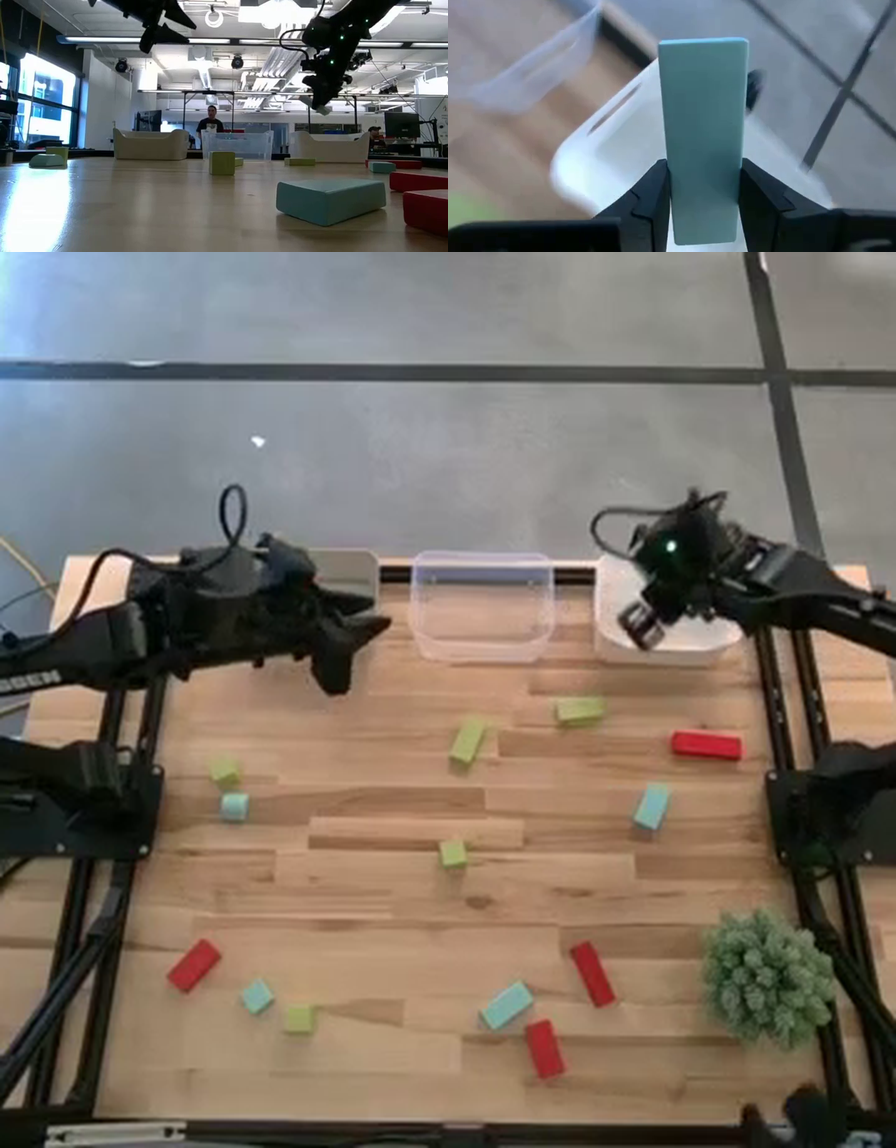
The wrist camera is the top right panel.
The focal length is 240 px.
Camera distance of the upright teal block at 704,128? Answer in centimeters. 8.4 cm
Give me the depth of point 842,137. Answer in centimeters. 138.4 cm
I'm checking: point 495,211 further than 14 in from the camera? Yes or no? no
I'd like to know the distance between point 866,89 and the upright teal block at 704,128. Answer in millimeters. 1982 mm
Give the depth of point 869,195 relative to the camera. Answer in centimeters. 131.5 cm
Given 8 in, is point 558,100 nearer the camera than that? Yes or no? no
